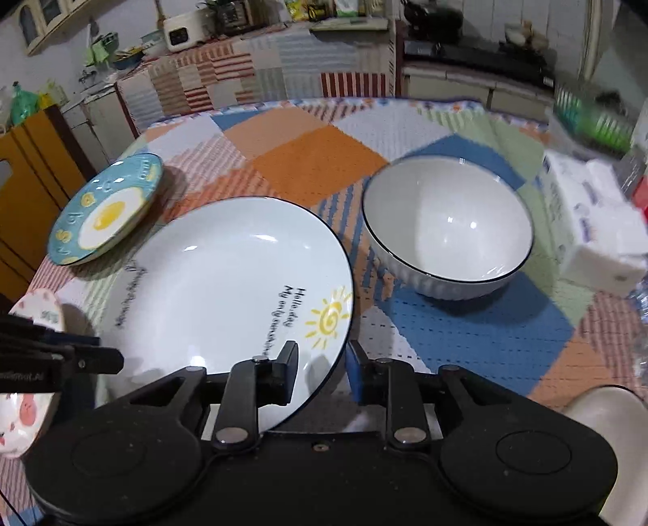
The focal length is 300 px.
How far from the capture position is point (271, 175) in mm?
320

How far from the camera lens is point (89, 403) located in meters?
0.193

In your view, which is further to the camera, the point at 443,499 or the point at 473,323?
the point at 473,323

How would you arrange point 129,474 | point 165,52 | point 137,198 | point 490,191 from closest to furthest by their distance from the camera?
point 129,474, point 490,191, point 137,198, point 165,52

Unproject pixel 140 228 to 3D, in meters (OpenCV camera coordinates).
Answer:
(-0.211, -0.063, 0.307)

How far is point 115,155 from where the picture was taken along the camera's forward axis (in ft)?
4.759

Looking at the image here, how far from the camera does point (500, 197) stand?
191 millimetres

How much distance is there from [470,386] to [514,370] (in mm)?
132

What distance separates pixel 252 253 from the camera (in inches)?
9.60

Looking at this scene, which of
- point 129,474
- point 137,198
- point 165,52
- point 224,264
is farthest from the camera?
point 165,52

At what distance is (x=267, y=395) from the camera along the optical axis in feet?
0.316

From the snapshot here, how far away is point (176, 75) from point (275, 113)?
3.493 ft

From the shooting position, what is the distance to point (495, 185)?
0.633 feet

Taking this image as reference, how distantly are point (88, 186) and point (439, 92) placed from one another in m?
1.148

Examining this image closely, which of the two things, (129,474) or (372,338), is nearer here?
(129,474)

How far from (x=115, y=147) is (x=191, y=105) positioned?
2.242 ft

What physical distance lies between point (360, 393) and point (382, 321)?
115 millimetres

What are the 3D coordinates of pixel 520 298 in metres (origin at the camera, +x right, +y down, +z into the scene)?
(0.157, 0.014, 0.200)

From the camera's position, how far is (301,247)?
0.753 feet

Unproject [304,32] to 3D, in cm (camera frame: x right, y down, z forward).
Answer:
(-5.7, -90.8, 82.7)

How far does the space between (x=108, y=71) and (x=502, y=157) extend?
235.8cm

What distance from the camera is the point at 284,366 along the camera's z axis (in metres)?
0.104

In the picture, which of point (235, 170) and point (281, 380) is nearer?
point (281, 380)
